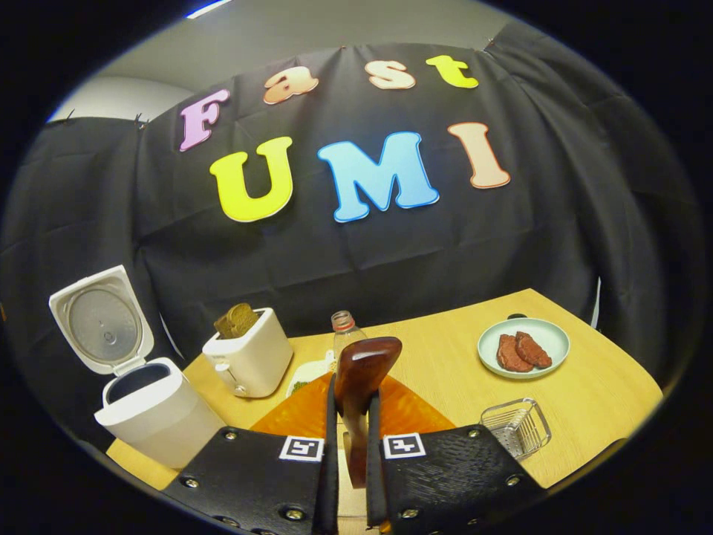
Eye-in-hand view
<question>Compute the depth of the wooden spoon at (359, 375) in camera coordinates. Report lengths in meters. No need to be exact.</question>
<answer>0.09</answer>
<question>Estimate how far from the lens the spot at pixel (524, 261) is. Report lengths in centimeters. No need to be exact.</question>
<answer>72</answer>
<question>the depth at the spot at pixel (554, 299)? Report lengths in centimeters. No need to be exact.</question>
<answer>64</answer>
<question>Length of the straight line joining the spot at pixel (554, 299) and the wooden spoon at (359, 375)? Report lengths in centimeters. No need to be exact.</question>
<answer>90</answer>
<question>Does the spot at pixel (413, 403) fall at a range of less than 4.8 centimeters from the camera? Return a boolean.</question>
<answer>false</answer>
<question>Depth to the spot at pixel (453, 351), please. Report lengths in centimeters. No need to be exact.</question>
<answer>48</answer>
